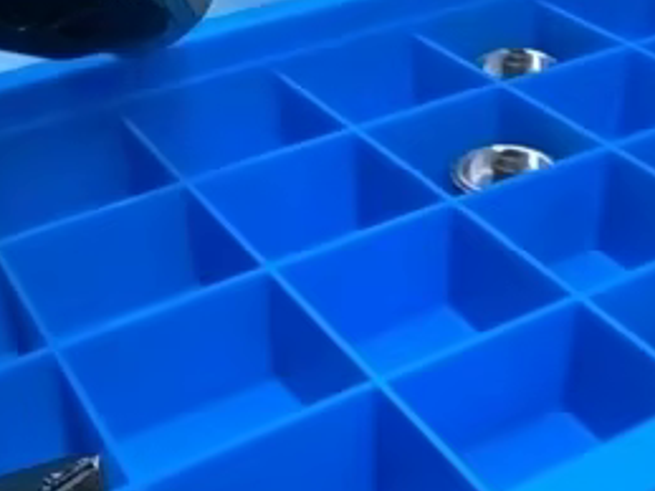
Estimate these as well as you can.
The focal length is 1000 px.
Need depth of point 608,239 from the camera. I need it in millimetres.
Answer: 315 millimetres
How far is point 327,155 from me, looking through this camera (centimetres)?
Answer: 31.9 centimetres
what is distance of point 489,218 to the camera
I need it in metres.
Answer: 0.294 metres
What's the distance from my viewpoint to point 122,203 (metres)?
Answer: 0.286 metres
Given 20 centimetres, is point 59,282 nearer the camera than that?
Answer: no
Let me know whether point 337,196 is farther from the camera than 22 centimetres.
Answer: yes
